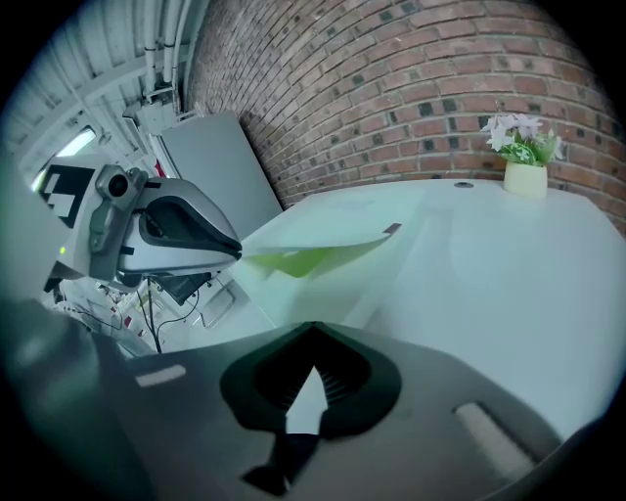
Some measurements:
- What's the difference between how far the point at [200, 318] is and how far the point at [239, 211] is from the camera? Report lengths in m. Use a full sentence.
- The front-to-back separation from the point at [239, 211] back to the point at [200, 318] is 0.663 m.
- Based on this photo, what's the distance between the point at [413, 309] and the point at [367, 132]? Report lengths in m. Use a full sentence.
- A straight line from the point at [413, 309] to the point at [367, 132] would be 0.610 m long.
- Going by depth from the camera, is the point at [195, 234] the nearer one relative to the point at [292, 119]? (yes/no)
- yes
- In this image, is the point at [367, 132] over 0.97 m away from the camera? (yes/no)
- no
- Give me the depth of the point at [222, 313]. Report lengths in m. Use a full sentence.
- The distance between the lens and the point at [222, 313] is 1.437 m.
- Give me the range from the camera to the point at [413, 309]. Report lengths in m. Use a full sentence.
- Seen from the camera, the point at [413, 309] lies at a depth of 0.142 m.
